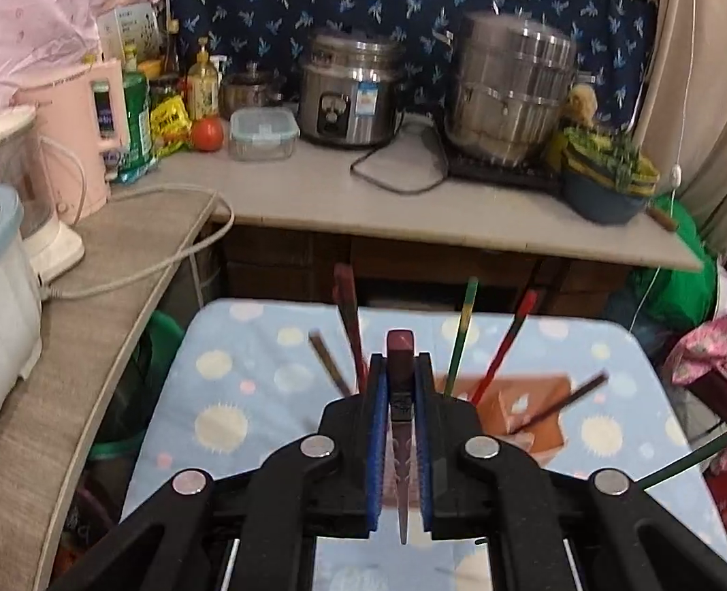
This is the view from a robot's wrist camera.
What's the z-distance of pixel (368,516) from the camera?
7.0 centimetres.

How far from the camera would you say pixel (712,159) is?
96.8 centimetres.

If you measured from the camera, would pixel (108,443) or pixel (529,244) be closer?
Pixel (108,443).

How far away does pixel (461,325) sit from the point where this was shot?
31.7 centimetres.

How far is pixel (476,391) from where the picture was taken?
34.3 centimetres.

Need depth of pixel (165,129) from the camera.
85.8 centimetres.

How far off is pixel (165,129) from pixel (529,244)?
84.5 centimetres.

